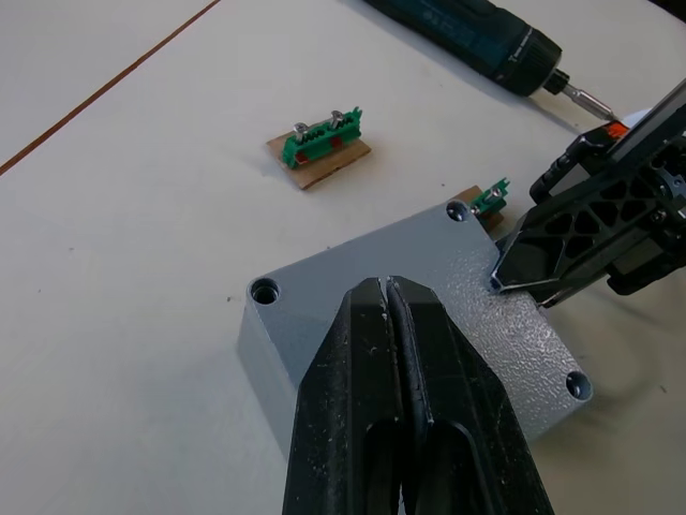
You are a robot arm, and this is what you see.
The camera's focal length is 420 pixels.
What depth does the camera see the lid at (x=450, y=291) at, in meters? Roughly is fine. Leave out the unit. Answer: 0.13
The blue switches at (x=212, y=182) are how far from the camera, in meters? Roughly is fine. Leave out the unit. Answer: No blue switches in view
Quick check: how far is the point at (x=169, y=319) from the point at (x=504, y=320), in meters? Roughly is fine. Leave out the unit. Answer: 0.12
